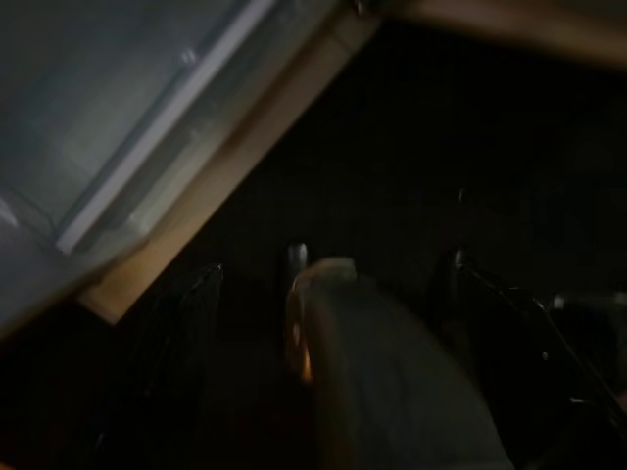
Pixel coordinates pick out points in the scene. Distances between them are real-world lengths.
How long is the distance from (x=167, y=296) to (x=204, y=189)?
544 mm

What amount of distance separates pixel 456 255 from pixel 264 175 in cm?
34.9

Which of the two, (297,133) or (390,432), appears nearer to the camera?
(390,432)

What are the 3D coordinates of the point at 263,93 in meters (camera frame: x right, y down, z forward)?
(-0.076, -0.197, 0.561)

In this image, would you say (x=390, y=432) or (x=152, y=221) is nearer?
(x=390, y=432)

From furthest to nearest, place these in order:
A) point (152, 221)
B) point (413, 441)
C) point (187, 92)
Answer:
point (152, 221) > point (187, 92) > point (413, 441)

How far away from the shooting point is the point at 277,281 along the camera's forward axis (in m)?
0.632

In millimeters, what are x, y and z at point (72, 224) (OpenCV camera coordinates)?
(-192, -7, 311)

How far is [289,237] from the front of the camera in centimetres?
63.5

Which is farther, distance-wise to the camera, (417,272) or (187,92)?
(417,272)

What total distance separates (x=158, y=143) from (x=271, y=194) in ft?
1.080

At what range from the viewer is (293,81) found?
0.597 m

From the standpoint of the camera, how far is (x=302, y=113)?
0.613m

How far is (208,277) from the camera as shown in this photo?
3.43 inches

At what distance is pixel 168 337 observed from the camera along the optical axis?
80 millimetres

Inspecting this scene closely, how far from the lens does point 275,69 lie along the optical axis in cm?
53.7

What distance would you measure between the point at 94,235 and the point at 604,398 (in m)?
0.386

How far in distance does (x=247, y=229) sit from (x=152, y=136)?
336mm

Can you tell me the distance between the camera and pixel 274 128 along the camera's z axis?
2.000 feet

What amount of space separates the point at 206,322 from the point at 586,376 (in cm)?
7.0

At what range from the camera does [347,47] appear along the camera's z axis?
23.63 inches

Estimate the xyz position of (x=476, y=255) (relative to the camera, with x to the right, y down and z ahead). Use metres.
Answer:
(0.275, 0.037, 0.687)

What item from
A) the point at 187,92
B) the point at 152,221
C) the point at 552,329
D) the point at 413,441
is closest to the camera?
the point at 552,329
